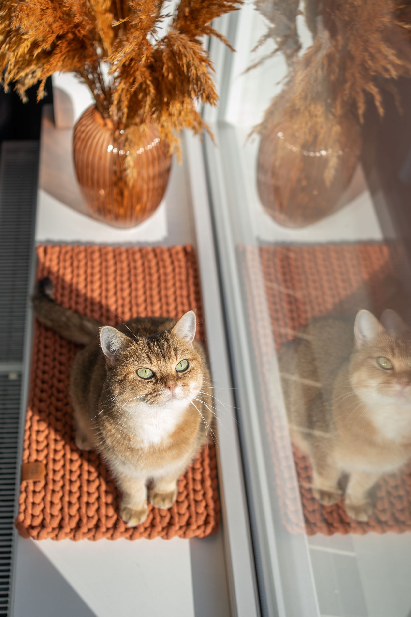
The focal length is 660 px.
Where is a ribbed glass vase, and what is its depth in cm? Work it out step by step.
Position in the image: (112, 175)
Opposite edges: (82, 114), (148, 216)
Size in pixels = sqrt((148 - 82)^2 + (216 - 114)^2) = 121 px
True size: about 21.4 cm
Distance from the camera = focal length * true size / size in pixels = 660 * 21.4 / 121 = 116.7 cm
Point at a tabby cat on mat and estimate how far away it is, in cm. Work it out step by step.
Position in the image: (136, 398)
Opposite edges: (47, 278), (175, 498)
Size in pixels = sqrt((175 - 47)^2 + (498 - 278)^2) = 255 px
True size: about 34.2 cm
Distance from the camera = focal length * true size / size in pixels = 660 * 34.2 / 255 = 88.5 cm
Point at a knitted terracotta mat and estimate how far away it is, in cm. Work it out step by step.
Position in the image: (50, 408)
Opposite edges: (96, 538), (111, 247)
Size in pixels = sqrt((111 - 96)^2 + (538 - 247)^2) = 291 px
True size: about 46.7 cm
Distance from the camera = focal length * true size / size in pixels = 660 * 46.7 / 291 = 105.9 cm
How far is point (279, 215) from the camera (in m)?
1.182
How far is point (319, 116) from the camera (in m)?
0.987
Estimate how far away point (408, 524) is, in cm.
72.8
